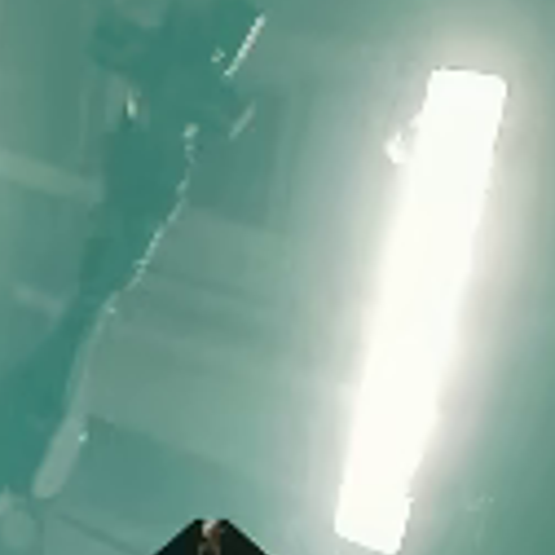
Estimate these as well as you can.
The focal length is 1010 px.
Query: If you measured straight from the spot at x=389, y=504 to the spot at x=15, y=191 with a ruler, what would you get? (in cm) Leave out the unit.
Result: 21.9
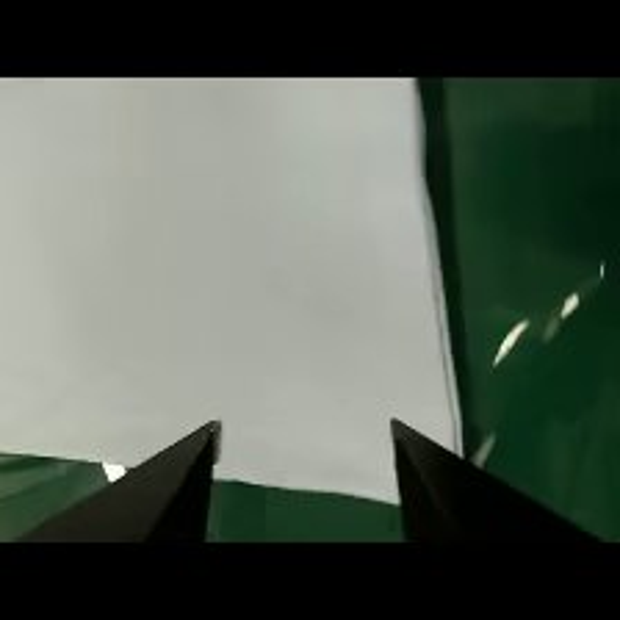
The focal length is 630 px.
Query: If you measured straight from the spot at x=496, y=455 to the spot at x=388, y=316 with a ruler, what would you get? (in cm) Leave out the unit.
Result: 7.8
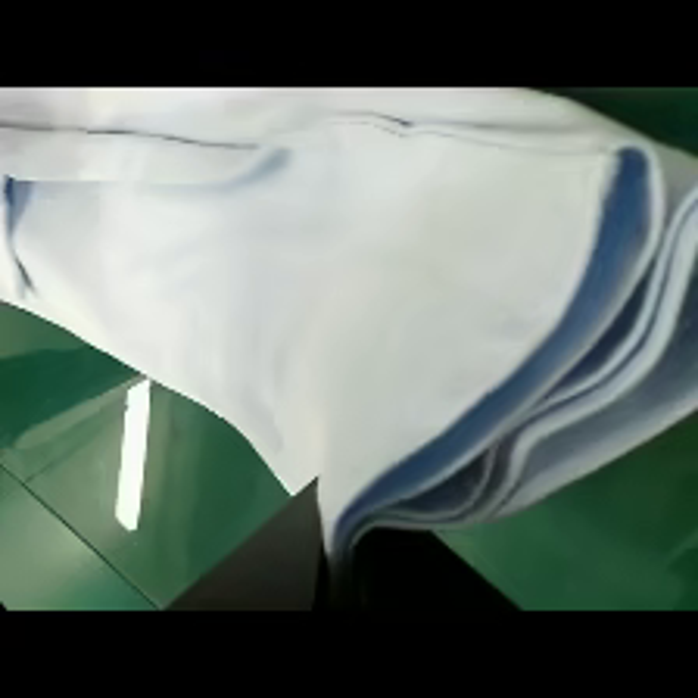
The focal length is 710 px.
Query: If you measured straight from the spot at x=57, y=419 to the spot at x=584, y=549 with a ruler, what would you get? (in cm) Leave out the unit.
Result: 41.1
